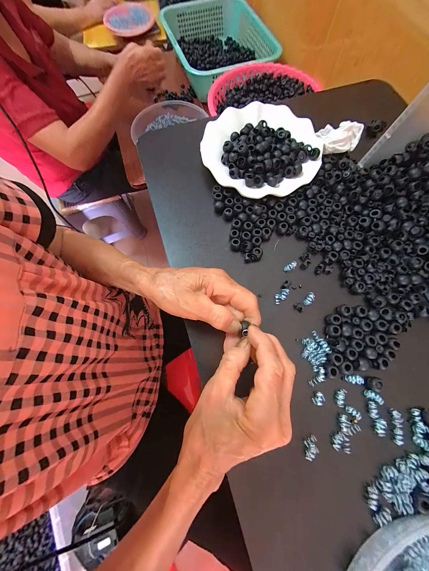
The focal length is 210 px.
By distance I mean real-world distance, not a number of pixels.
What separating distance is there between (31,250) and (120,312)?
127 millimetres

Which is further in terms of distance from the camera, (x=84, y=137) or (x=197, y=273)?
(x=84, y=137)

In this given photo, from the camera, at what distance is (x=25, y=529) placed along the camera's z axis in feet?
2.472

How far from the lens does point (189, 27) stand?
31.34 inches

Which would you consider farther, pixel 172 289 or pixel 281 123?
pixel 281 123

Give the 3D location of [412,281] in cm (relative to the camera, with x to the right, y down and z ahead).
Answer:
(25.4, -0.6, 26.7)

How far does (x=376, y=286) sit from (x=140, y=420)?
0.411 metres

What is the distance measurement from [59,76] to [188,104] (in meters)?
0.386

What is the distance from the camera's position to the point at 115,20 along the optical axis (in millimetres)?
957

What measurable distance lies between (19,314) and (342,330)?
1.046 ft

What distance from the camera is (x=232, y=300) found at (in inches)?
8.64

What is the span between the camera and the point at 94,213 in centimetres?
92.5

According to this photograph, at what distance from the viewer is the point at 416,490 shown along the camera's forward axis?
0.680ft

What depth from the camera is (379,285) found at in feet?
0.885

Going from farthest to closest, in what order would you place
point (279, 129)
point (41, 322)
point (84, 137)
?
1. point (84, 137)
2. point (279, 129)
3. point (41, 322)

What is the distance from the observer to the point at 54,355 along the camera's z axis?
199 millimetres

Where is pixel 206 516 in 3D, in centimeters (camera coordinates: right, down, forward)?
(-1.5, 43.7, 41.6)

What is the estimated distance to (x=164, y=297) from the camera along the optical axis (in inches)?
8.47

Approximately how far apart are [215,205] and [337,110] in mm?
415

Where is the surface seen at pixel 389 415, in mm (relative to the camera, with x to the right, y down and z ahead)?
(193, 143, 234)

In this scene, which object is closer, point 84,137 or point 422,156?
point 422,156

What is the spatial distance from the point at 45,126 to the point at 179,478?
723mm

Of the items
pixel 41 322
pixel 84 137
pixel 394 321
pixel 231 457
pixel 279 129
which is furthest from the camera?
pixel 84 137
